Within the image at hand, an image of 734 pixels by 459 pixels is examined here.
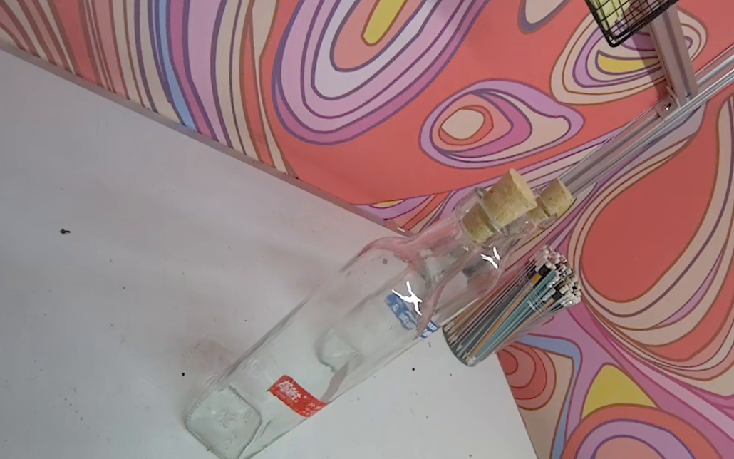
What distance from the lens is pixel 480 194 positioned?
244 millimetres

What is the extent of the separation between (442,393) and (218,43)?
0.437 metres

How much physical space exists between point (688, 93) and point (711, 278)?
269mm

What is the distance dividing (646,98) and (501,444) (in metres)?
0.559

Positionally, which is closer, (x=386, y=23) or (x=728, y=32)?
(x=386, y=23)

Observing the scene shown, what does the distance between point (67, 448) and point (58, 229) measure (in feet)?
0.496

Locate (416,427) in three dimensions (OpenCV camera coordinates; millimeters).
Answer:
(57, 210, 513)

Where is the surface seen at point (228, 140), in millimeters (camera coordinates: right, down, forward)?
(-153, -92, 603)

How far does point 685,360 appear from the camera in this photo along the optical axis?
62.2 centimetres

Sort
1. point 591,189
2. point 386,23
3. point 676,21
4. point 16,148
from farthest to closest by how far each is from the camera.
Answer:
point 591,189, point 676,21, point 386,23, point 16,148

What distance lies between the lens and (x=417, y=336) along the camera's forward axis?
0.274 metres

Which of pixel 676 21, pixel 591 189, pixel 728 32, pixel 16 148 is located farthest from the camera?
pixel 591 189

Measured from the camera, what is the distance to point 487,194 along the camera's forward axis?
0.242m

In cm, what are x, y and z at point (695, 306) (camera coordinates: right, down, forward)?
(48.6, 10.4, 63.4)

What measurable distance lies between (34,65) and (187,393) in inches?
11.27

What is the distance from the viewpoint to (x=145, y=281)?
0.400 meters

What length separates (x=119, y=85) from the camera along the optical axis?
20.78 inches

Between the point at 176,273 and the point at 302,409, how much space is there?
182mm

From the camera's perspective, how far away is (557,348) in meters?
0.764

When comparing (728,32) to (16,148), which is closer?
(16,148)

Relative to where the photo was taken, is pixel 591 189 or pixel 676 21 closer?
pixel 676 21

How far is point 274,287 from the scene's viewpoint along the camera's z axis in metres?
0.494

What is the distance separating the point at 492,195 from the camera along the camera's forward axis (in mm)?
237
